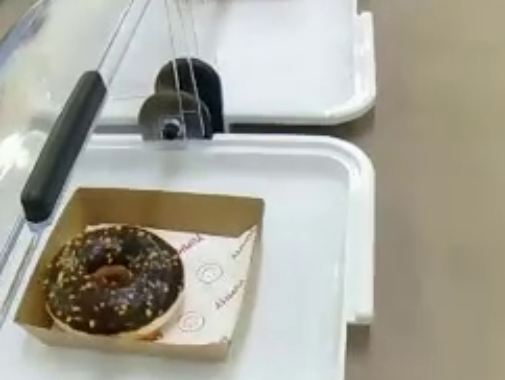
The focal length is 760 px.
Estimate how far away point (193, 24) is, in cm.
76.5
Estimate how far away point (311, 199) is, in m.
0.555
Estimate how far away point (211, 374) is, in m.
0.458
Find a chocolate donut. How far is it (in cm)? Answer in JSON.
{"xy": [115, 278], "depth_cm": 48.9}
